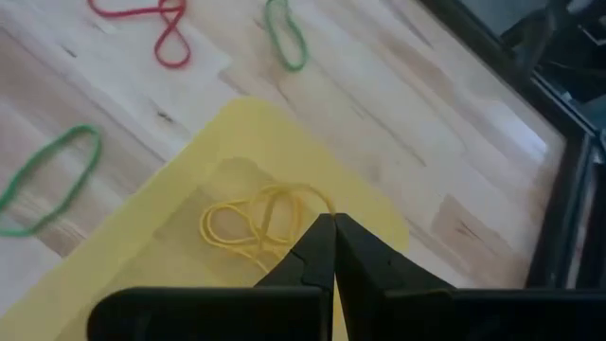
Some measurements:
Pixel (335, 58) appears at a camera distance of 285 mm.
The camera depth at pixel (48, 87) is 198 mm.
The camera depth at pixel (38, 23) is 208 mm.
The range offset of pixel (149, 268) beyond pixel (309, 264) is 119 mm.
Between pixel (48, 87) and pixel (162, 165), the distance is 87 mm.
The camera sees pixel (182, 241) at a depth of 198 mm.
From the lens, pixel (162, 165) is about 208 mm away.
In the real scene, pixel (149, 268) and pixel (38, 23) are separated by 183 mm, point to point.
